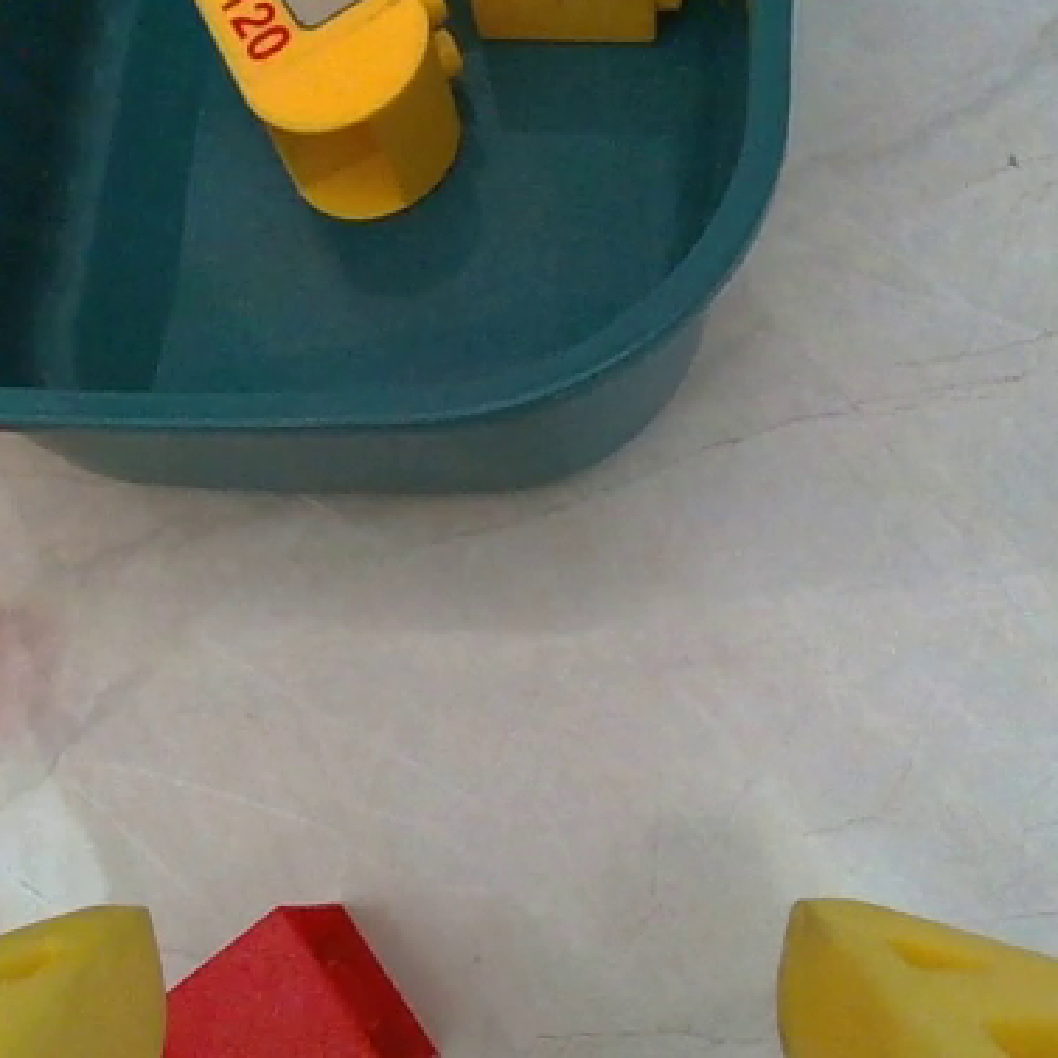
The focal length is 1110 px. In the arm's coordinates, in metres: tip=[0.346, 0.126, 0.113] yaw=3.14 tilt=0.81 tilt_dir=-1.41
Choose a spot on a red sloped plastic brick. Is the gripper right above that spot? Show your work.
Red sloped plastic brick: pixel (282, 1048)
Spot straight below the gripper: (570, 946)
Offset right in the picture ≈ -0.040 m
Offset up in the picture ≈ -0.014 m
Picture right, in the arm's axes = (cos(yaw), sin(yaw)) = (cos(3.14), sin(3.14)) = (-1.000, 0.002)
Picture up, in the arm's axes = (-sin(yaw), cos(yaw)) = (-0.002, -1.000)
Move = offset right × picture right + offset up × picture up = -0.040 × (-1.000, 0.002) + (-0.014) × (-0.002, -1.000) = (0.040, 0.014) m
Target = tip + move = (0.346, 0.126) + (0.040, 0.014) = (0.386, 0.140) m
Length of the move = √(0.040² + 0.014²) = 0.042 m
Lined up (within 0.02 m)? 0.042 ≥ 0.02, so no
